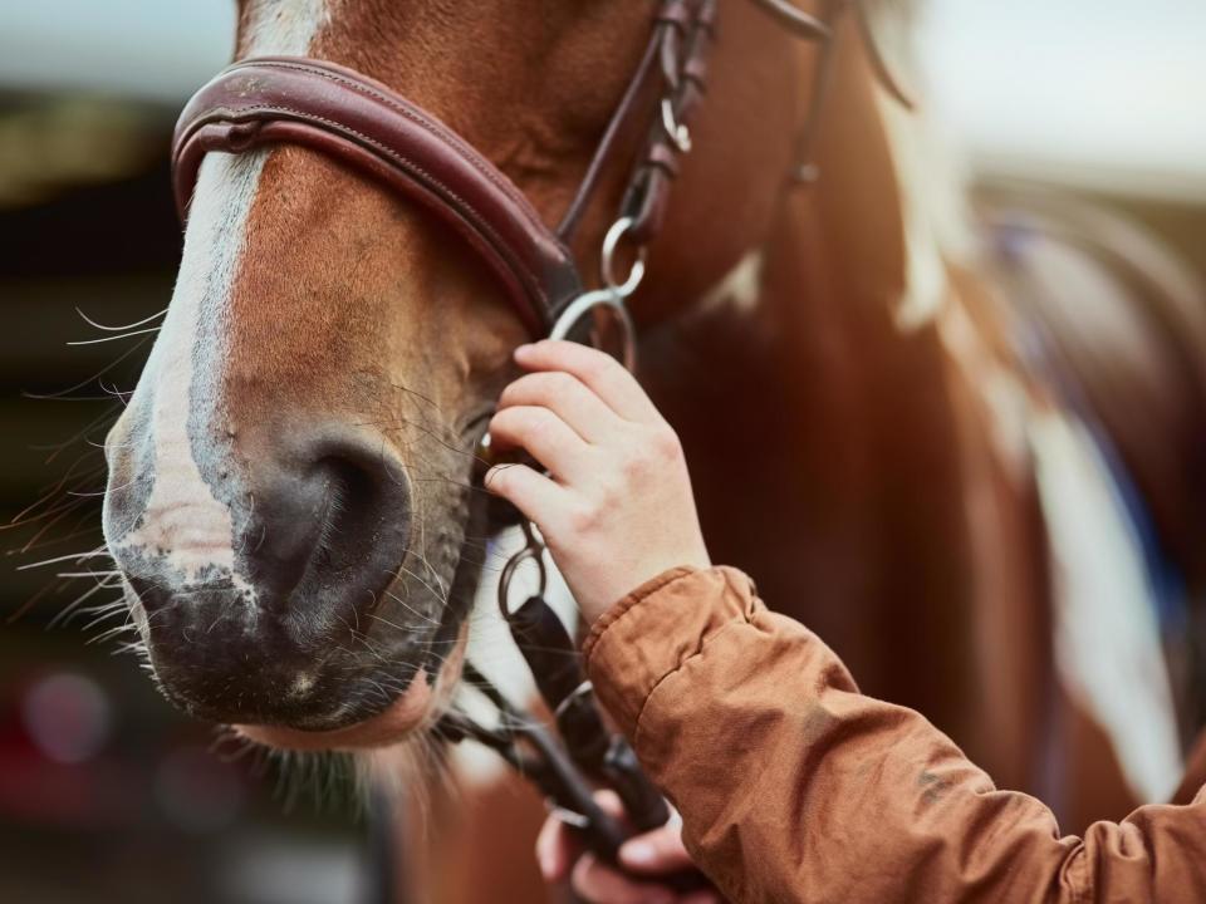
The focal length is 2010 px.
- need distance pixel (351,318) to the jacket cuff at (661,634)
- 10.0 in
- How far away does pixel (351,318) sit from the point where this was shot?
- 43.7 in
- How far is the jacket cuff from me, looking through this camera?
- 40.2 in
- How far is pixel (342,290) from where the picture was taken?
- 43.8 in
